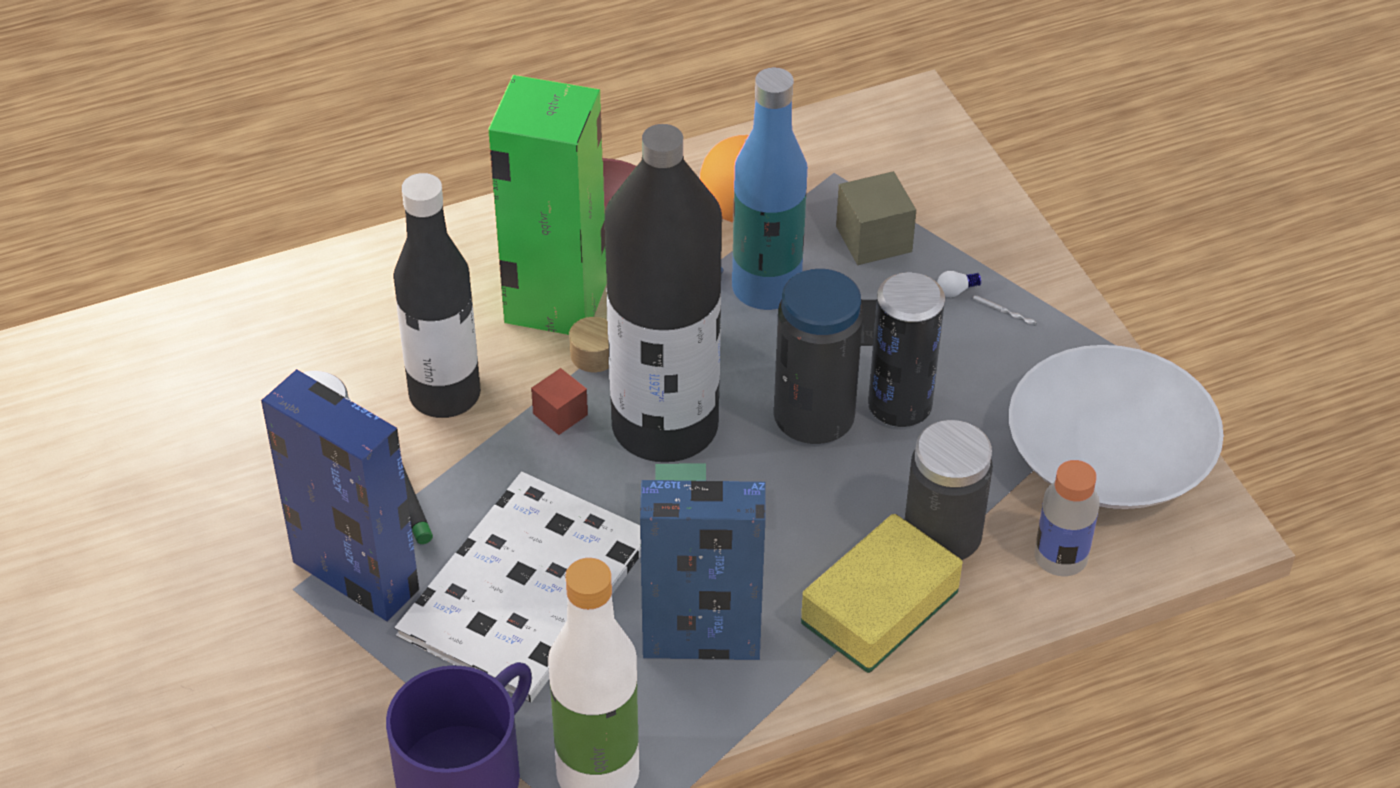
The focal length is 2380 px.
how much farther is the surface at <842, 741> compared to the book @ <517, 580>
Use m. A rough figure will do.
0.7 m.
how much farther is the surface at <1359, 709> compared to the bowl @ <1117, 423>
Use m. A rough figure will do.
0.6 m.
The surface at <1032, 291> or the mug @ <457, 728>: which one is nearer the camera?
The mug @ <457, 728>.
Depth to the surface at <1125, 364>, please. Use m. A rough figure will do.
2.0 m.
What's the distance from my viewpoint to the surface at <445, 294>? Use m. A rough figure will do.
1.8 m.
